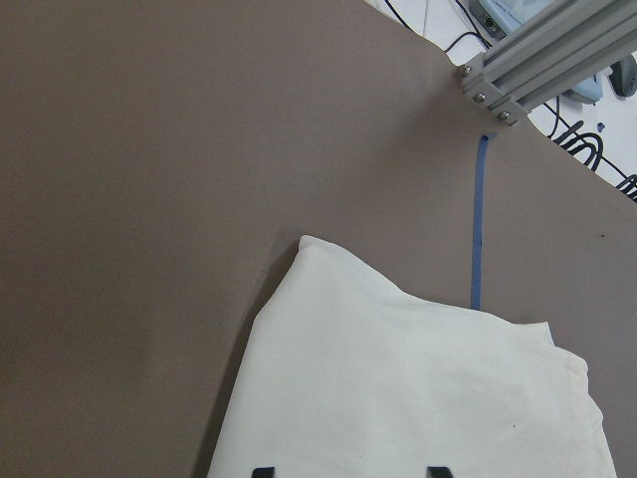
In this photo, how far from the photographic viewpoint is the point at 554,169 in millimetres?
464

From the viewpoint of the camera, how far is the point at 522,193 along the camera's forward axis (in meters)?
0.418

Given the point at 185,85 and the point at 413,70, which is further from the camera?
the point at 413,70

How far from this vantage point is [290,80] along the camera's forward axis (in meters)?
0.306

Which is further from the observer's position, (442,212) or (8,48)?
(442,212)

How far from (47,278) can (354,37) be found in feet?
0.897

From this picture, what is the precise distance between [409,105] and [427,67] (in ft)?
0.173

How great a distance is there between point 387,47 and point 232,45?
14.2 centimetres

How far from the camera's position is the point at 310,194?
28.7cm

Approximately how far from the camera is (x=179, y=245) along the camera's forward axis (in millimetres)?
233

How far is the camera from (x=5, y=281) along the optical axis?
189mm

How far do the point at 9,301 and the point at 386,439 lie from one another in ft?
0.666

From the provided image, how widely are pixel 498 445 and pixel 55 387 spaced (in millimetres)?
272

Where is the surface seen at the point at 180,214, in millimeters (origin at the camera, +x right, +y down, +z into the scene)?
(-71, -14, 238)

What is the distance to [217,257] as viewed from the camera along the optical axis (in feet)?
0.795

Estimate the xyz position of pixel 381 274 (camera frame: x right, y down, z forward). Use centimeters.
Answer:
(4.1, 2.1, 30.0)

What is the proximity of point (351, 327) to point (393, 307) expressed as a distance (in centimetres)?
3.7

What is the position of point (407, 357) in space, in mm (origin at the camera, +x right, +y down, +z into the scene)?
(56, 73, 292)

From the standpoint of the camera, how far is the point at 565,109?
769mm

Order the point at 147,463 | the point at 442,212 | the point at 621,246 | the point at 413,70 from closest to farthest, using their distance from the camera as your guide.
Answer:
the point at 147,463 < the point at 442,212 < the point at 413,70 < the point at 621,246

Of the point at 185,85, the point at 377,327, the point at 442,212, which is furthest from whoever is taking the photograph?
the point at 442,212

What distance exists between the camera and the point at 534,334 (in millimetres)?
369

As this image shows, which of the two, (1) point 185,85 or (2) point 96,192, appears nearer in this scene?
(2) point 96,192
